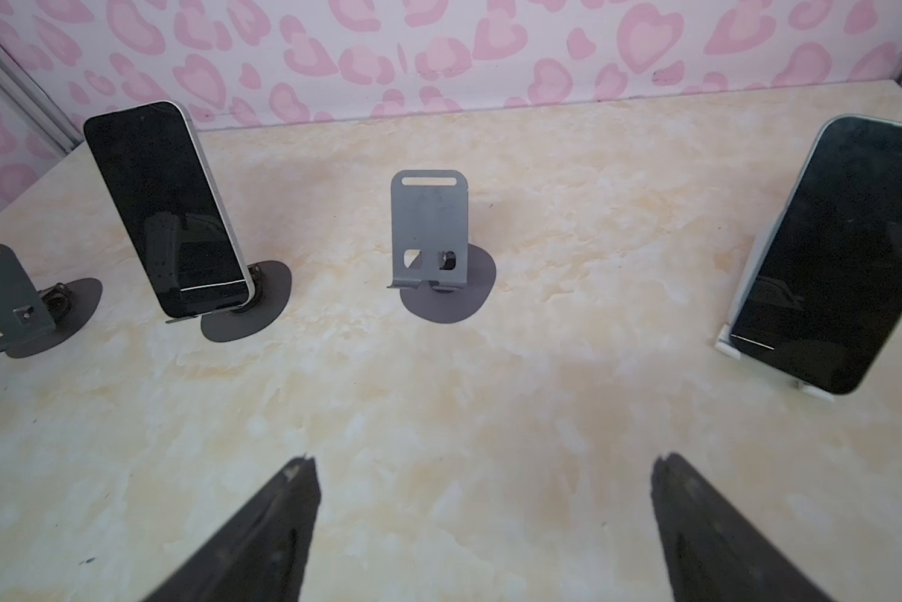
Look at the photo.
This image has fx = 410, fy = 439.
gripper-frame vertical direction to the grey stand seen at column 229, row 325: Down.
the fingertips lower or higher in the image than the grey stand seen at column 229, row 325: Lower.
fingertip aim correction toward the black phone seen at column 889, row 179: 22.2 cm right, then 2.0 cm up.
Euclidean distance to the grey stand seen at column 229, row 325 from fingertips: 35.0 cm.
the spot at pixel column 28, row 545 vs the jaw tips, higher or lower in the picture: Lower.
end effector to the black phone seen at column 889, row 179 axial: 14.6 cm.
